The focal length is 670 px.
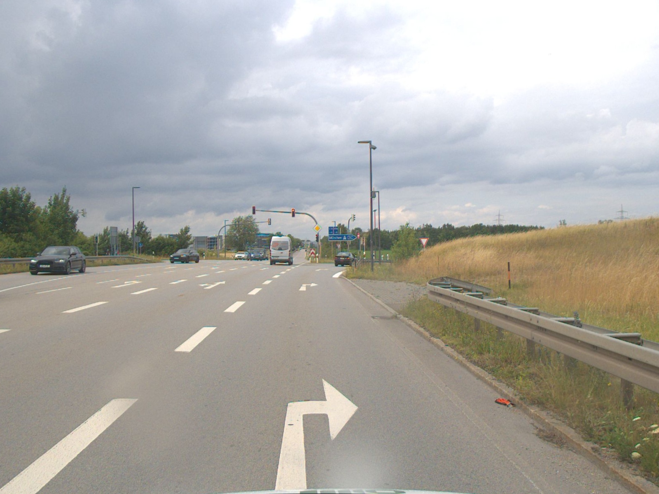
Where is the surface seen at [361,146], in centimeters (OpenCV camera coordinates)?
(173, -517, 3591)

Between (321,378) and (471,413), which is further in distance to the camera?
(321,378)

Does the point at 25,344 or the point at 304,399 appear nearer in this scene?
the point at 304,399

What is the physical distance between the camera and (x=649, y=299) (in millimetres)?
12014

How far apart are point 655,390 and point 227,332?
8819 millimetres

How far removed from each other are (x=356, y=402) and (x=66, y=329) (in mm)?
7804

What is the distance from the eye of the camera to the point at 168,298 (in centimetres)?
2058

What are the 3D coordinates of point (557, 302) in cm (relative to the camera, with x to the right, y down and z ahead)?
(521, 121, 1529)

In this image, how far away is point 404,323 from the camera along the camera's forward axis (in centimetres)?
1398

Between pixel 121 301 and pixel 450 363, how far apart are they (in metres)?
12.5

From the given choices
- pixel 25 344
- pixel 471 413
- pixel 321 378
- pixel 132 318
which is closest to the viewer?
pixel 471 413

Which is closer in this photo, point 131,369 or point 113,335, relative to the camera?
point 131,369

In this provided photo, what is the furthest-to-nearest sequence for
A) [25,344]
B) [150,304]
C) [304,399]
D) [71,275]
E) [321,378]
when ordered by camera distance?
[71,275]
[150,304]
[25,344]
[321,378]
[304,399]

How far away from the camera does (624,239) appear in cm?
3904

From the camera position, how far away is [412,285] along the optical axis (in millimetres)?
28861

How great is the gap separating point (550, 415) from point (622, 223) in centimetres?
5044

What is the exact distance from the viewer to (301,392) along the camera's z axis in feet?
23.9

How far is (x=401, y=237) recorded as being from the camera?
46478 mm

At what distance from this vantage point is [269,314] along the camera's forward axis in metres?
16.2

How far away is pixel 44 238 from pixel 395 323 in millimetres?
46831

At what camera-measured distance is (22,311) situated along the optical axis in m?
16.3

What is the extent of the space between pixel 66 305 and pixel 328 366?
11.3 meters

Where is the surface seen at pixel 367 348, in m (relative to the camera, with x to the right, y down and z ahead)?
(0.61, 1.55, 10.70)
